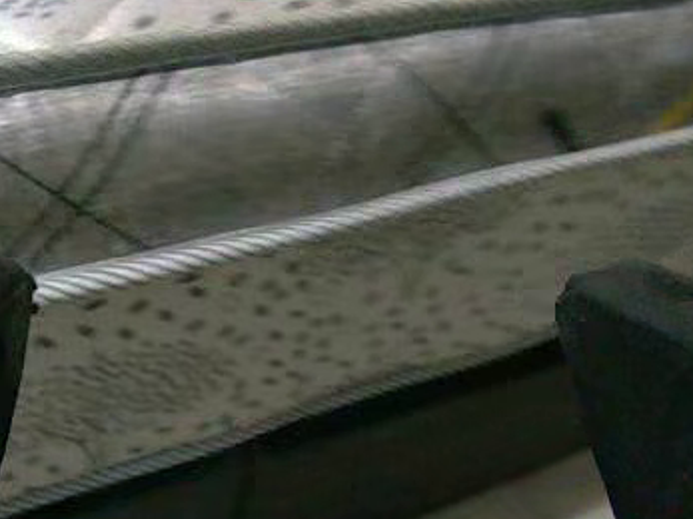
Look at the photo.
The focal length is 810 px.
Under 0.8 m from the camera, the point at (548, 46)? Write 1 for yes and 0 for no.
1
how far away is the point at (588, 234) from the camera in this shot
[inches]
15 in
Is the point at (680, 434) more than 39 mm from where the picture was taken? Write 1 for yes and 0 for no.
1
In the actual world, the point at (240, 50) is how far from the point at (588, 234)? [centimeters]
20 cm
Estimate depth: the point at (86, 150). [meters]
0.24 m
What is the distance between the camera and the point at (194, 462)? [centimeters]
38 cm
